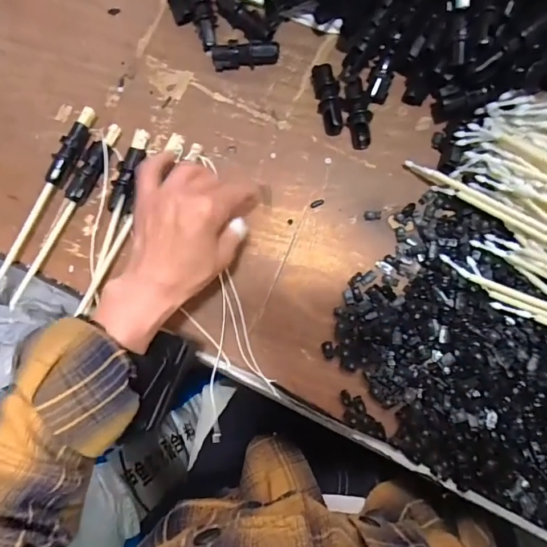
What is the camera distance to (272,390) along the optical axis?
0.390 m

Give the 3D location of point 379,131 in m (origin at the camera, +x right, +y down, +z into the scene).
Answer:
(0.103, -0.138, 0.424)

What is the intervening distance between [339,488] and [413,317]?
0.518 feet

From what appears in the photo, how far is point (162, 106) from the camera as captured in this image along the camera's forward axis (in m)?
0.454

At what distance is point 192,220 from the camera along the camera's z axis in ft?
1.031

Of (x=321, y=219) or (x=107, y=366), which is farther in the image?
(x=321, y=219)

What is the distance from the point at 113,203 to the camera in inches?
16.79

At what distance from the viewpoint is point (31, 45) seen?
1.551 feet

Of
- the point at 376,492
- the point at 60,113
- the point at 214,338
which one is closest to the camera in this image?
the point at 376,492

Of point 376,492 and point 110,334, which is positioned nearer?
point 110,334

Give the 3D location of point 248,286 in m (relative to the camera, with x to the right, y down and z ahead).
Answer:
(-0.024, 0.013, 0.415)

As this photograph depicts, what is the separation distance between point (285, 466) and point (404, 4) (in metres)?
0.422

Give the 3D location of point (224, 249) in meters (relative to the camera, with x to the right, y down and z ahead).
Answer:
(-0.039, -0.019, 0.345)

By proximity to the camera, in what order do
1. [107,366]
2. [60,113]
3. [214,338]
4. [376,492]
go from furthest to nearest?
[60,113], [214,338], [376,492], [107,366]

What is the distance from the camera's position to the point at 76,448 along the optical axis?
0.282 m

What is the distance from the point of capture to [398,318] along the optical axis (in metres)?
0.388

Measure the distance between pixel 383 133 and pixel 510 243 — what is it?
6.10 inches

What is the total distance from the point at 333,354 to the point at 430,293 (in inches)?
3.99

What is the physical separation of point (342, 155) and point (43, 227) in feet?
1.026

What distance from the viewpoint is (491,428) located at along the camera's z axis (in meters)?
0.356

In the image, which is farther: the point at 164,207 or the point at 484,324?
the point at 484,324

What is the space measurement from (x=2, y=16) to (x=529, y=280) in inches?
23.72

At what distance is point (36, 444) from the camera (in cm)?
26.7
